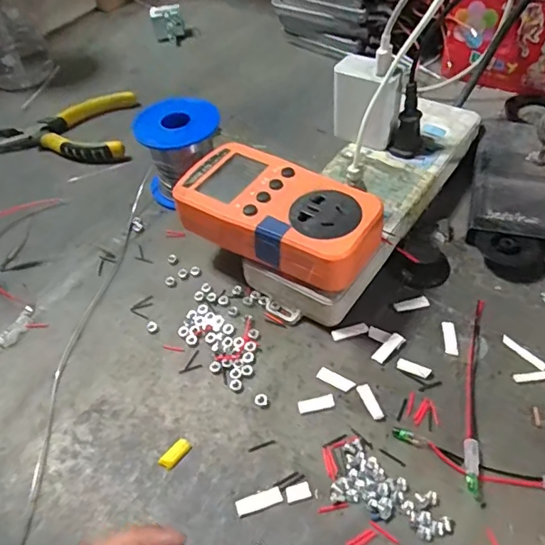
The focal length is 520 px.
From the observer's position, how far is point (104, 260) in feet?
1.289

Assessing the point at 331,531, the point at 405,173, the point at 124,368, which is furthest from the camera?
the point at 405,173

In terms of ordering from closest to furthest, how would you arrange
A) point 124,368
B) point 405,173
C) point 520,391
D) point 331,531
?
point 331,531, point 520,391, point 124,368, point 405,173

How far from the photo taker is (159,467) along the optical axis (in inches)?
11.12

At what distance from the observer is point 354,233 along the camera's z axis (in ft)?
0.970

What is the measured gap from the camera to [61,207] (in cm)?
44.0

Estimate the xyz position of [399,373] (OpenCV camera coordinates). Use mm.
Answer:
(75, 59, 306)

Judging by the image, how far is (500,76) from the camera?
20.04 inches

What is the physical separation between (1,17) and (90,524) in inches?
23.00

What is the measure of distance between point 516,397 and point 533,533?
0.233ft

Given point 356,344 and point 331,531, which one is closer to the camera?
point 331,531

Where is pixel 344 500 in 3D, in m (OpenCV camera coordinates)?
(0.036, 0.114, 0.260)

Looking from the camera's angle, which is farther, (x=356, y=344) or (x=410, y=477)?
(x=356, y=344)

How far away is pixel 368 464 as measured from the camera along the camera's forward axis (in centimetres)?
27.0

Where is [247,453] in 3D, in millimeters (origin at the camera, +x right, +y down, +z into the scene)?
(-14, 99, 282)

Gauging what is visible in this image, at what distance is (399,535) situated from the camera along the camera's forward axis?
0.248m

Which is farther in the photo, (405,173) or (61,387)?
(405,173)

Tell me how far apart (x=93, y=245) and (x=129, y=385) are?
133 mm

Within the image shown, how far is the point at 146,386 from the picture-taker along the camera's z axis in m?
0.317

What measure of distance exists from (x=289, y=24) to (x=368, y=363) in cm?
46.5

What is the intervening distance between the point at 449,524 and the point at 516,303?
0.152 m

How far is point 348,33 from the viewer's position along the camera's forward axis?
55.5cm
